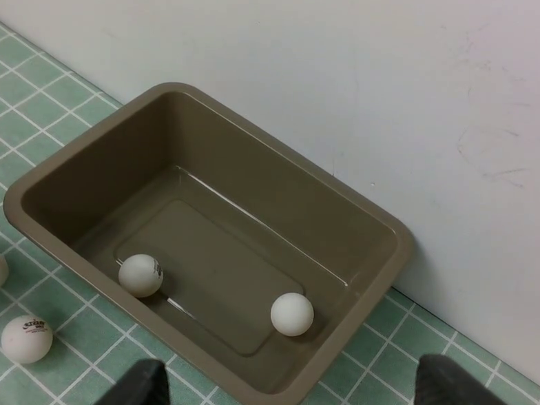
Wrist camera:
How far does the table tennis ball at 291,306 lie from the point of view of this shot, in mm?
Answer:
Around 567 mm.
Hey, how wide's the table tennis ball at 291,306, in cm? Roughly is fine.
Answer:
roughly 4 cm
